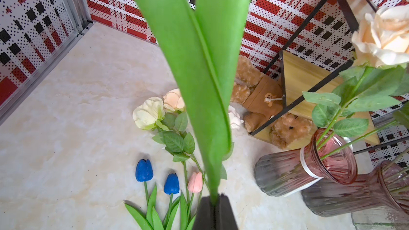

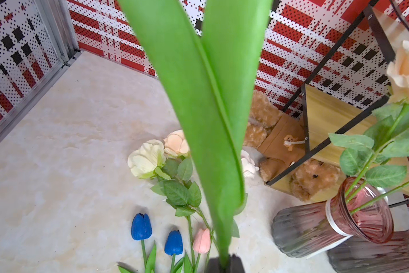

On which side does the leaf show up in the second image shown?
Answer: Right.
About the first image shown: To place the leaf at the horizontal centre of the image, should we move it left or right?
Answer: Left.
